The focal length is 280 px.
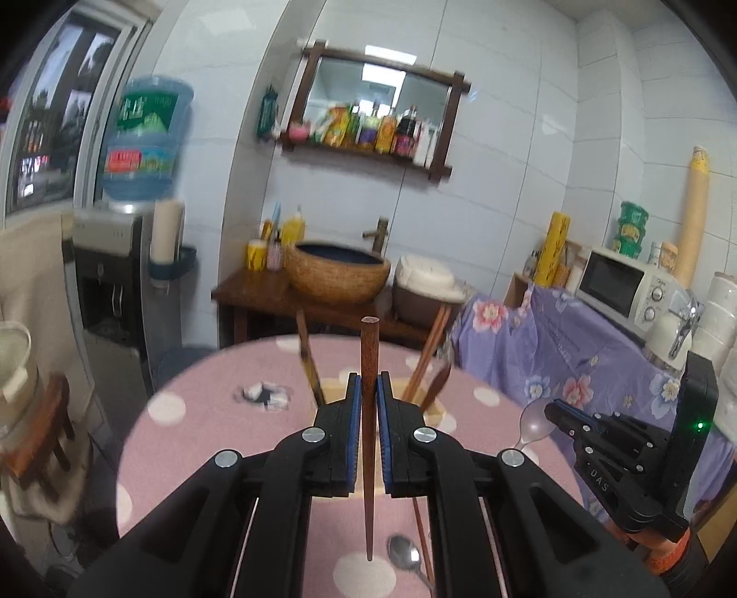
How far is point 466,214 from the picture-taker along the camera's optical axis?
1.242 m

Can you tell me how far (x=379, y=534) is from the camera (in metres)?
0.273

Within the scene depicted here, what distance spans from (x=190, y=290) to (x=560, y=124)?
196.9 cm

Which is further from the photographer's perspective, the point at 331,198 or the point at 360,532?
the point at 331,198

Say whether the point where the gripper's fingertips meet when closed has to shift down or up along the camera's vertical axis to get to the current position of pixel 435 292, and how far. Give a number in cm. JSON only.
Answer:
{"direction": "up", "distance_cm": 8.5}

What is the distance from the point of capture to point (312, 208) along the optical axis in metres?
1.197

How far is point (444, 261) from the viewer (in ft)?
4.355

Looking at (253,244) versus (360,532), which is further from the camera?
(253,244)

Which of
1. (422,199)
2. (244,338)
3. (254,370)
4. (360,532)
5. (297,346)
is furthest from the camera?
(422,199)

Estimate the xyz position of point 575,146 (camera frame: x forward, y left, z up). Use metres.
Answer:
(1.067, -1.154, 0.908)

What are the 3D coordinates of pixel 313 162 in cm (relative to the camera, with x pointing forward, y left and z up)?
(112.0, 24.6, 65.0)

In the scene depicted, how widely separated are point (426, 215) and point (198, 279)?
1001 millimetres

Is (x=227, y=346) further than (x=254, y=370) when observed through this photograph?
Yes

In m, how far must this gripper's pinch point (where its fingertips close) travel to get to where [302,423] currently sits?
0.361

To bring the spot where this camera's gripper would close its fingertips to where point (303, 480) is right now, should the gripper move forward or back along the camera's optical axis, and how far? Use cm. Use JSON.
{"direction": "back", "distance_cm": 7.1}

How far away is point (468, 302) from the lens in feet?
3.341

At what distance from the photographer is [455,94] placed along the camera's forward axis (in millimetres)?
980

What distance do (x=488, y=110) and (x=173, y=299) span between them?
1595mm

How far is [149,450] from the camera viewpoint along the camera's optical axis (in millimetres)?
274

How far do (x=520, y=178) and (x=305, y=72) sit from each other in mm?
1157

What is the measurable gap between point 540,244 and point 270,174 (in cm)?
141.2

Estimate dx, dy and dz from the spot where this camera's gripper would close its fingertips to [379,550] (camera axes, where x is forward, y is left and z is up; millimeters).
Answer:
(120, -13, -259)

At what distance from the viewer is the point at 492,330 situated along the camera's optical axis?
90.6 centimetres

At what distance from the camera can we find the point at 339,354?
0.663 meters

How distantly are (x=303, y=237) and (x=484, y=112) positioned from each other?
1075 mm

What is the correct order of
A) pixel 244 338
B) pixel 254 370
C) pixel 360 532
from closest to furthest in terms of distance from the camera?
pixel 360 532, pixel 254 370, pixel 244 338

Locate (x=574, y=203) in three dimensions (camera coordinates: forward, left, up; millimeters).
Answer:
(1128, -1082, 558)
